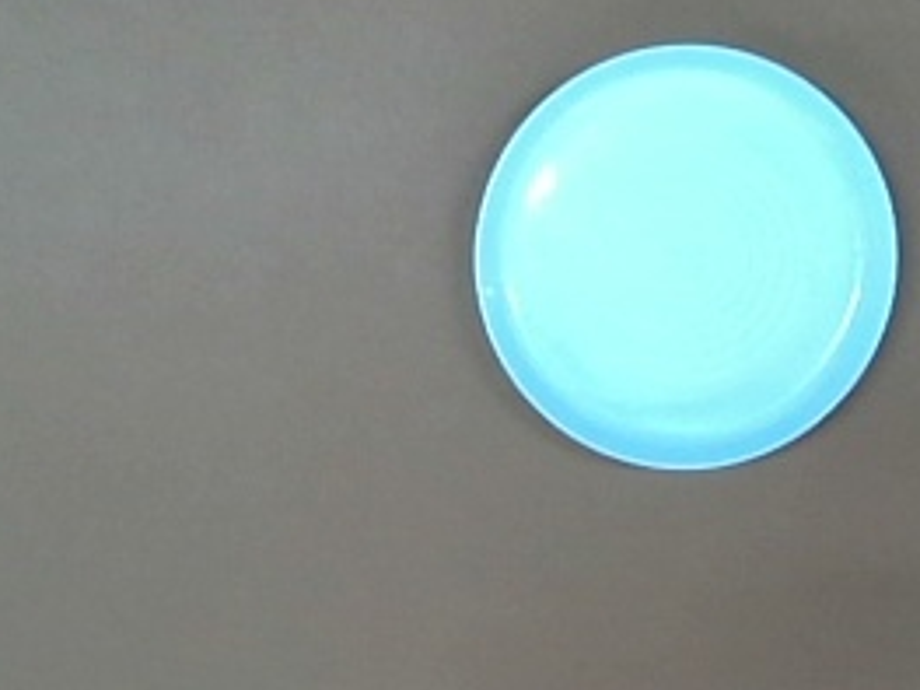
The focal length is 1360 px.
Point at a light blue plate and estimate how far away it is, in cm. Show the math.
Position in the image: (687, 253)
Endpoints: (477, 257), (897, 257)
Size in the image = 897 - 477 = 420 px
Actual size ≈ 18.6 cm
Distance from the camera = focal length · actual size / size in the image = 1360 · 18.6 / 420 = 60.2 cm
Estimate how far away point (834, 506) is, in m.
0.63
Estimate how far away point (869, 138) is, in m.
0.61
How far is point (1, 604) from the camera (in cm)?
64.7
